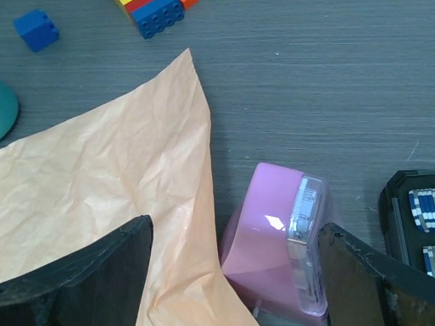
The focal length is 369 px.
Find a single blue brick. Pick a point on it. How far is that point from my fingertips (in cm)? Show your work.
Where the fingertips would meet: pixel (232, 229), depth ≈ 14.9 cm
Single blue brick: pixel (36, 29), depth ≈ 48.7 cm
Ahead = object depth − fingertip depth = 48.7 − 14.9 = 33.8 cm
Right of the fingertips ≈ -27.0 cm
Down from the fingertips ≈ -22.8 cm
Distance = √(ahead² + right² + down²) = √(33.8² + (-27.0)² + (-22.8)²) = 48.9 cm
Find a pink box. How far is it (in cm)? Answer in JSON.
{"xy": [269, 239], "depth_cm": 18.0}
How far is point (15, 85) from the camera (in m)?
0.49
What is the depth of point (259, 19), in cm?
48.6
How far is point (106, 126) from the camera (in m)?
0.44
